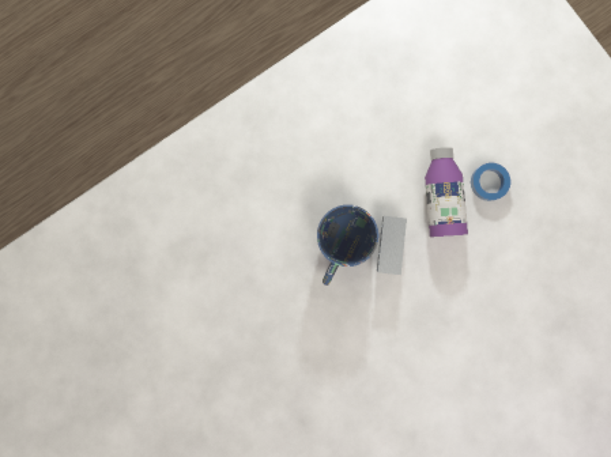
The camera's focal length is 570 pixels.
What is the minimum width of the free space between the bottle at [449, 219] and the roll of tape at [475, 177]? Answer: 1.4 cm
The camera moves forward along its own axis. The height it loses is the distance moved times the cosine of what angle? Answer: 6°
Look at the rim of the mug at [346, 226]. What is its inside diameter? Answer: 6.8 cm
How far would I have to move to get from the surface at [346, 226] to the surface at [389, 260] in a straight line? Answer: 8.1 cm
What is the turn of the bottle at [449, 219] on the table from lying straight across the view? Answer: 86°
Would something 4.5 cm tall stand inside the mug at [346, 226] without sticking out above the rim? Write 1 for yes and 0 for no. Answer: 1
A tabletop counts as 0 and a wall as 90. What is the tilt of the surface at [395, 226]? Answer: 0°
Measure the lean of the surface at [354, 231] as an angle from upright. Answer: 90°
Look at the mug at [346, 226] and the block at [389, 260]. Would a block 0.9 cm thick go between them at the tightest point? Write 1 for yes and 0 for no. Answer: 0
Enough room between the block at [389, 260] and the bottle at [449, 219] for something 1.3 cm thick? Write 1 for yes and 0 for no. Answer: 1
